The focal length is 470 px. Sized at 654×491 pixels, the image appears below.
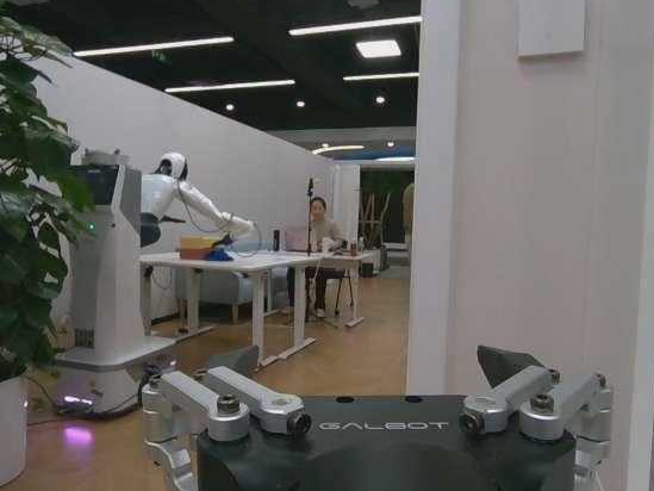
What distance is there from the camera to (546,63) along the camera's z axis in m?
0.669

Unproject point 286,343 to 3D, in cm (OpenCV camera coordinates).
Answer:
(-33.7, 81.8, 392.9)

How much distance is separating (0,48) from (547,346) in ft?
6.998

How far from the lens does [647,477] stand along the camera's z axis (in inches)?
16.29

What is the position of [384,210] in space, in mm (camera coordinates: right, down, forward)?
(781, -483, 6400)

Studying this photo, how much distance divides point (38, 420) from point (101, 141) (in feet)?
7.584

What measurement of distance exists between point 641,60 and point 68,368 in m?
2.675

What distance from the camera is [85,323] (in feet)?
7.956

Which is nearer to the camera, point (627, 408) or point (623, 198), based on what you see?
point (627, 408)

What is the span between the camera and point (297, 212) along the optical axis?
6825 millimetres

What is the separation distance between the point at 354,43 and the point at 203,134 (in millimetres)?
3152

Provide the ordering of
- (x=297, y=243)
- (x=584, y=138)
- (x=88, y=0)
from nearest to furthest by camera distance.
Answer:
(x=584, y=138) < (x=297, y=243) < (x=88, y=0)

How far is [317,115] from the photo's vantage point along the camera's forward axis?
7143mm

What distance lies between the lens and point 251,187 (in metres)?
5.806

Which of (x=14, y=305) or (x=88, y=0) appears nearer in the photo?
(x=14, y=305)

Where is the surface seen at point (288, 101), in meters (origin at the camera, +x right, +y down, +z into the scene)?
(-0.584, -2.209, 7.234)

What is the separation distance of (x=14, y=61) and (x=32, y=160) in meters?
0.415

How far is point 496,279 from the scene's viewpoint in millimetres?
709

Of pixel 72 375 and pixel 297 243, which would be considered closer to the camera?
pixel 72 375

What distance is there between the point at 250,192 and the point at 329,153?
173.1cm

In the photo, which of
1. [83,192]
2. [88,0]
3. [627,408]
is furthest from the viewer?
[88,0]

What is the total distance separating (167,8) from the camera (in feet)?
21.766

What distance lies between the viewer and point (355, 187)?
644.5 centimetres
